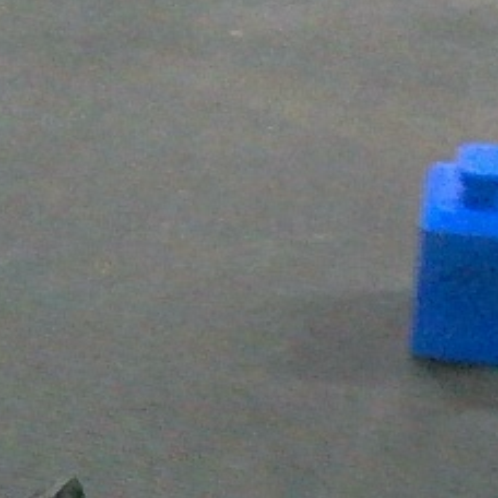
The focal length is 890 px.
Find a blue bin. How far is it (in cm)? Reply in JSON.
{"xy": [483, 206], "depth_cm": 34.5}
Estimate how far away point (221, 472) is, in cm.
33.9
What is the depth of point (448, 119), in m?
0.553
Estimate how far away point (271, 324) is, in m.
0.401
